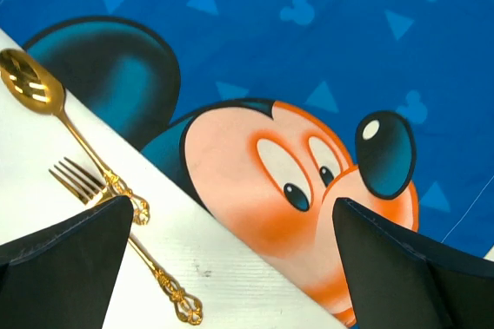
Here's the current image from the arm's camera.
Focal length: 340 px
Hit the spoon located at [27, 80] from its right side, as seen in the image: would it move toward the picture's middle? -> no
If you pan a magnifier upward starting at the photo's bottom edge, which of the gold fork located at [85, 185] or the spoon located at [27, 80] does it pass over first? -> the gold fork
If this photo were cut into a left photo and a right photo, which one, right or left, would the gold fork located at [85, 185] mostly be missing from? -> right
